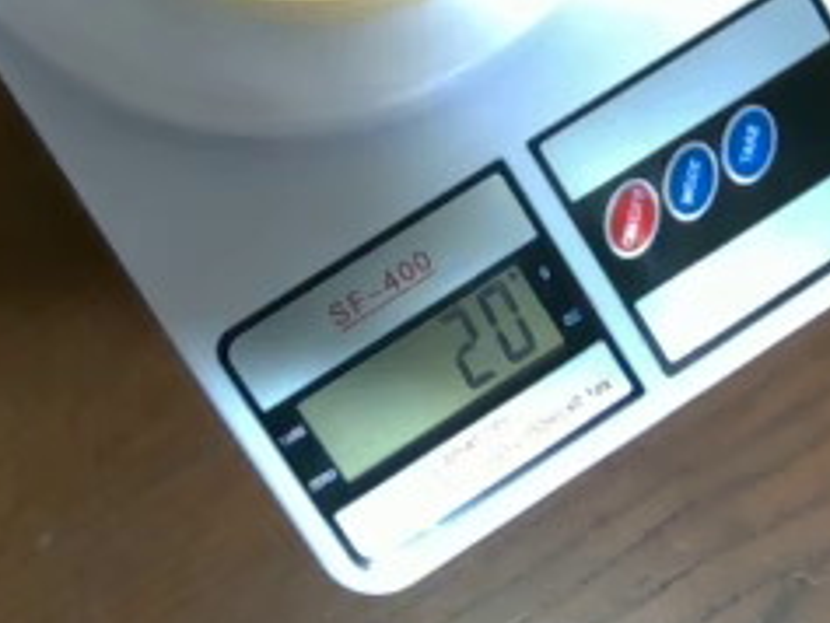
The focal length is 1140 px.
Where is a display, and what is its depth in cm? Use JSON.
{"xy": [457, 358], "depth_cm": 22.6}
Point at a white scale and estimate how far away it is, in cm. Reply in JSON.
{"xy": [457, 281], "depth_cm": 22.5}
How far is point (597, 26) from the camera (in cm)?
22.6
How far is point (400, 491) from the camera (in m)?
0.226
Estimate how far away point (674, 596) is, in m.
0.247
